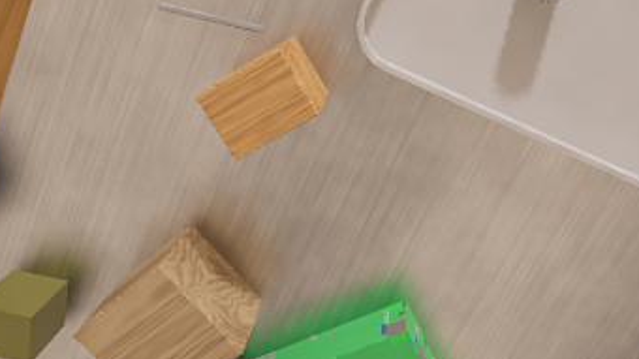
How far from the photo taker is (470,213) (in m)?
0.403

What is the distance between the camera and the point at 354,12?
0.378 metres

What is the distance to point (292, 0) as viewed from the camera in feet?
1.245

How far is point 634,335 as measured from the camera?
41.4 cm

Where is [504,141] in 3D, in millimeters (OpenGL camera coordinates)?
(98, 20, -389)

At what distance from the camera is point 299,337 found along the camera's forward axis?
1.428 ft

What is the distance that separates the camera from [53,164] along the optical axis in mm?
419

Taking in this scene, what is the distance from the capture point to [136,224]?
0.424 meters

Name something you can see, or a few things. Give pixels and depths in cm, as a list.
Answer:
- cube (171, 322): 37.1 cm
- block (264, 98): 34.0 cm
- tray (632, 10): 36.1 cm

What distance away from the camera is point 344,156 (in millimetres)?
401
